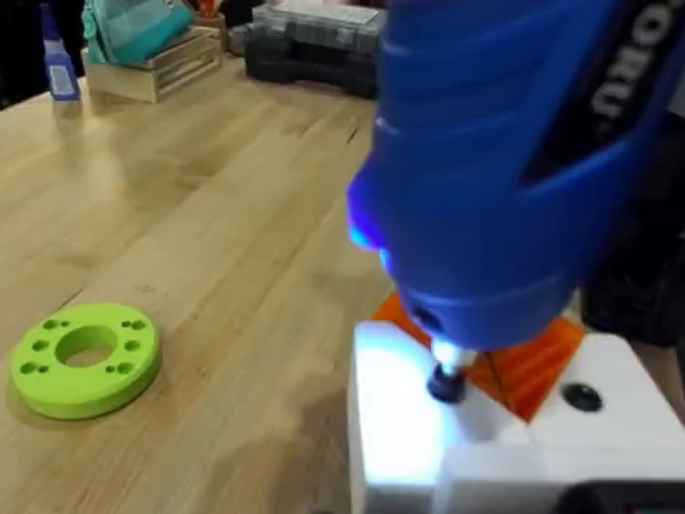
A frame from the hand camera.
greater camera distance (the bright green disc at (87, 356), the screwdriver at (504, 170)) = bright green disc
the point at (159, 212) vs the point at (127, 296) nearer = point at (127, 296)
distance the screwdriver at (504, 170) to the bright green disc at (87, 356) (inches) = 13
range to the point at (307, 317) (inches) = 16
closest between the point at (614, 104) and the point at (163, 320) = point at (614, 104)
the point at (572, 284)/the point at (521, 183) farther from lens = point at (572, 284)
